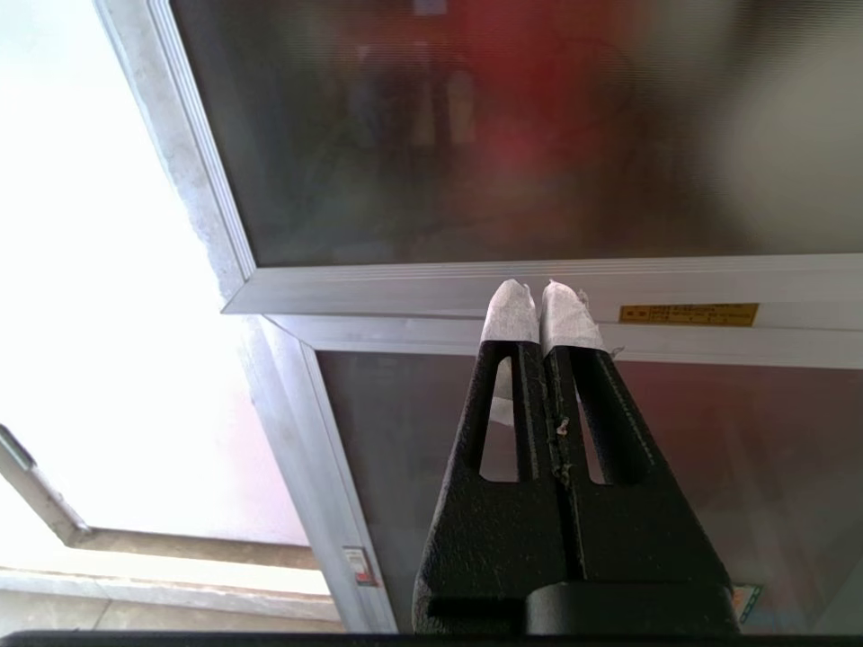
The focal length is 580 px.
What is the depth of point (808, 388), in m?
0.406
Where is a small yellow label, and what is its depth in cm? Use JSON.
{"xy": [689, 314], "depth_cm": 37.7}
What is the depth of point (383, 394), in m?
0.459
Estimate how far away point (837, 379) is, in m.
0.398
